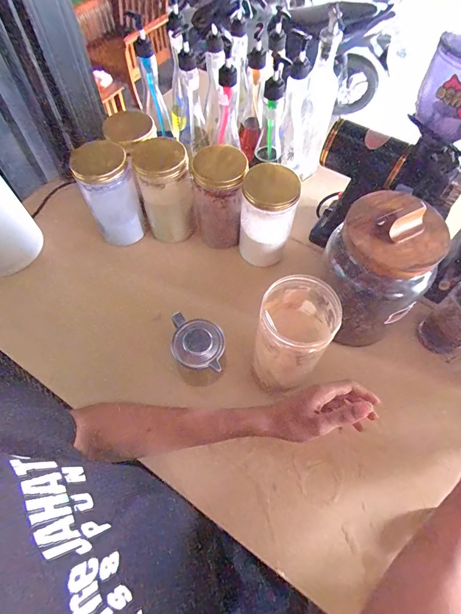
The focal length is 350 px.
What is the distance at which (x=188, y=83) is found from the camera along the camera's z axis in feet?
2.022

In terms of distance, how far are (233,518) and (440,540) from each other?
0.239 m

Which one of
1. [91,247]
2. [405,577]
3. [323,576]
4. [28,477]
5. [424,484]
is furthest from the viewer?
[91,247]

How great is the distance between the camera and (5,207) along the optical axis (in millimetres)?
576

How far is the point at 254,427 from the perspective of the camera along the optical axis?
0.439m

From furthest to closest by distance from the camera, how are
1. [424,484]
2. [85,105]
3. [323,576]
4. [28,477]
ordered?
[85,105], [424,484], [323,576], [28,477]

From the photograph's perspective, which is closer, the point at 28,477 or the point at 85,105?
the point at 28,477

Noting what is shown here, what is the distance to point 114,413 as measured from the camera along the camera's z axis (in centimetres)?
44.5

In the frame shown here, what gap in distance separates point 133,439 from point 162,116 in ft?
2.089

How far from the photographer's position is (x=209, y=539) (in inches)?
17.13

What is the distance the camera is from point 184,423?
17.56 inches

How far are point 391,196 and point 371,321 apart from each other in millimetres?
192

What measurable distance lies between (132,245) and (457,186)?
21.60 inches

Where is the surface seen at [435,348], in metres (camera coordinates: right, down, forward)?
(0.338, 0.069, 0.573)

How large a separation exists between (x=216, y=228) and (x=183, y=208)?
6.9 cm

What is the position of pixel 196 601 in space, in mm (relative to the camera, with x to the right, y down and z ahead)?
(-35, 301, 357)

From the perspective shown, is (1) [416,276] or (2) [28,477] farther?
(1) [416,276]

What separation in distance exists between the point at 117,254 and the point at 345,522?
571mm

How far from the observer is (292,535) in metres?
0.456

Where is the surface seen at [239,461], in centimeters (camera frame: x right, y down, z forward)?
(1.3, 22.0, 49.5)

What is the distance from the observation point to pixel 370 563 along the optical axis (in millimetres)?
447

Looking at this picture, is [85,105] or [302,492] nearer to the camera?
[302,492]

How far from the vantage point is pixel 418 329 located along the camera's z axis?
60.2 cm
